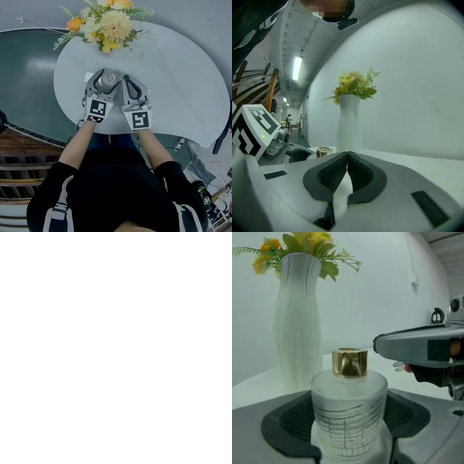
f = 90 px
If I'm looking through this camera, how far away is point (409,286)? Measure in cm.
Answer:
55.3 cm.
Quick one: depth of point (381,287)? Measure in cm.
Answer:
Roughly 46.0 cm.
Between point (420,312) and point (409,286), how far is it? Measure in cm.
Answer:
It comes to 25.6 cm.
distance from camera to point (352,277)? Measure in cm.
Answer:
I'd say 39.4 cm.
